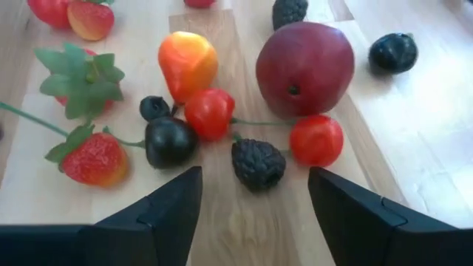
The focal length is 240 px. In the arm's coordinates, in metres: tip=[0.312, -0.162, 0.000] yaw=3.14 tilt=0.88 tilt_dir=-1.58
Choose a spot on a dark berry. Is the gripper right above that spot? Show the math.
Dark berry: at (258, 162)
Going straight down, the gripper lands at: (260, 176)
Gap right in the picture ≈ -0.001 m
Gap up in the picture ≈ 0.005 m
Picture right, in the arm's axes = (cos(yaw), sin(yaw)) = (cos(3.14), sin(3.14)) = (-1.000, 0.002)
Picture up, in the arm's axes = (-sin(yaw), cos(yaw)) = (-0.002, -1.000)
Move = gap right * picture right + gap up * picture up = -0.001 * (-1.000, 0.002) + 0.005 * (-0.002, -1.000) = (0.001, -0.005) m
Target = tip + move = (0.312, -0.162) + (0.001, -0.005) = (0.313, -0.167) m
Distance to move = sqrt(0.001^2 + (-0.005)^2) = 0.005 m
Lined up (within 0.02 m)? 0.005 < 0.02, so yes
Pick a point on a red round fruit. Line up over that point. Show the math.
Red round fruit: at (304, 57)
Going straight down, the gripper lands at: (260, 176)
Gap right in the picture ≈ 0.020 m
Gap up in the picture ≈ 0.045 m
Picture right, in the arm's axes = (cos(yaw), sin(yaw)) = (cos(3.14), sin(3.14)) = (-1.000, 0.002)
Picture up, in the arm's axes = (-sin(yaw), cos(yaw)) = (-0.002, -1.000)
Move = gap right * picture right + gap up * picture up = 0.020 * (-1.000, 0.002) + 0.045 * (-0.002, -1.000) = (-0.020, -0.045) m
Target = tip + move = (0.312, -0.162) + (-0.020, -0.045) = (0.292, -0.207) m
Distance to move = sqrt((-0.020)^2 + (-0.045)^2) = 0.049 m
Lined up before the move (within 0.02 m)? 0.049 >= 0.02, so no
